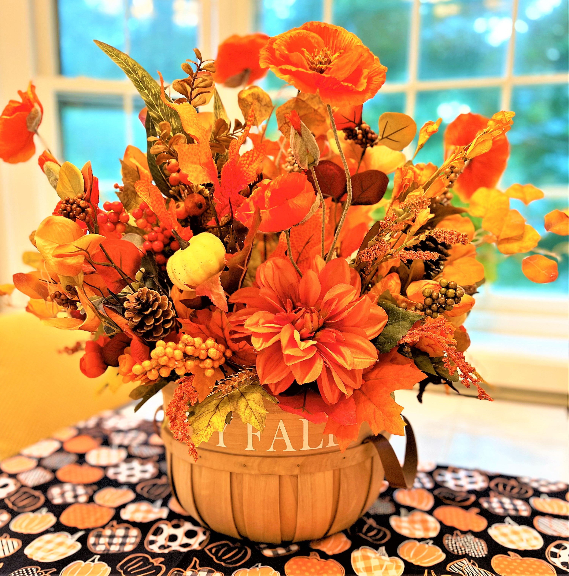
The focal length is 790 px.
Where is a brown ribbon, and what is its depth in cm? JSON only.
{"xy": [392, 461], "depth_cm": 89.0}
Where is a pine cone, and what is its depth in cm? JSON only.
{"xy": [149, 314], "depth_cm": 73.9}
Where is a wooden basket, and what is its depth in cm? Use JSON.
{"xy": [277, 478], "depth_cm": 83.2}
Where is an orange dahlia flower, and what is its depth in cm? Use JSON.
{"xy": [310, 326], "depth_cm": 74.2}
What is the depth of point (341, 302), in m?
0.738
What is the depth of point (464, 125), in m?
0.863
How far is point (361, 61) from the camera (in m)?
0.696
